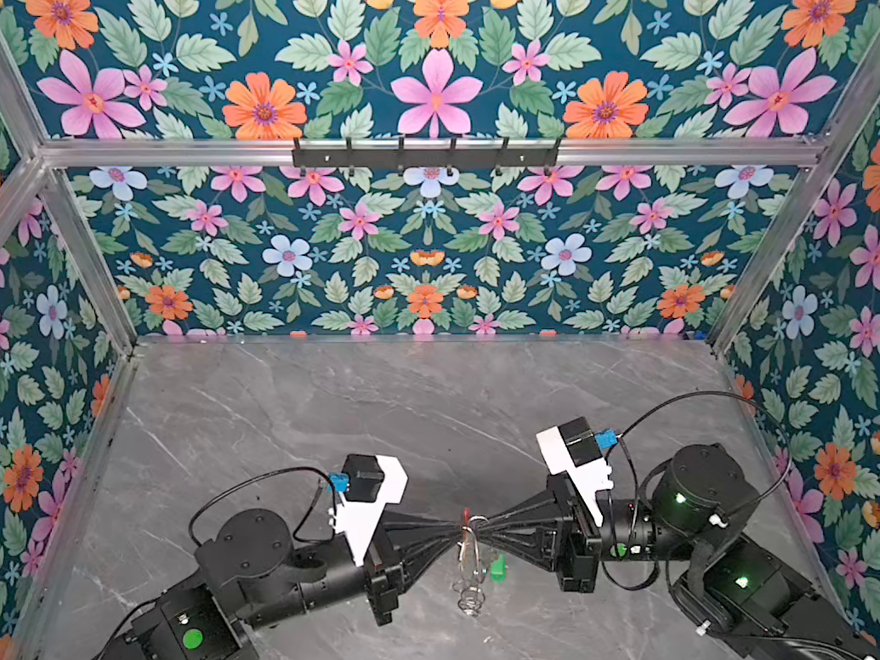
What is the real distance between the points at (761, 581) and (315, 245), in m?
0.84
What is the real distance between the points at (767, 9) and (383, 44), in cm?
50.5
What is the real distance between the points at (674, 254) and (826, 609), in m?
0.78
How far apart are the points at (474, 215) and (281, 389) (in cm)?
46.1
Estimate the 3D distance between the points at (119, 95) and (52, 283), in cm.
33.1
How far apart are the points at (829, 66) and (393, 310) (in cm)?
76.2
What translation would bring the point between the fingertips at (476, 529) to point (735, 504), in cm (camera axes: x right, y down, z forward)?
18.9, -4.0, -9.9
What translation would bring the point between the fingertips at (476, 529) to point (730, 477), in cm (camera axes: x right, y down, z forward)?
19.5, -5.9, -8.0
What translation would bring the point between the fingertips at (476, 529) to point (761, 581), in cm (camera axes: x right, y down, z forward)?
23.0, 3.0, -6.4
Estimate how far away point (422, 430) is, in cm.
110.6
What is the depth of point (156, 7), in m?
0.80
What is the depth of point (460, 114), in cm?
92.2
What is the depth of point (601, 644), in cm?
86.7
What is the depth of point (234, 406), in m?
1.13
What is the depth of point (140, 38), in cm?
83.6
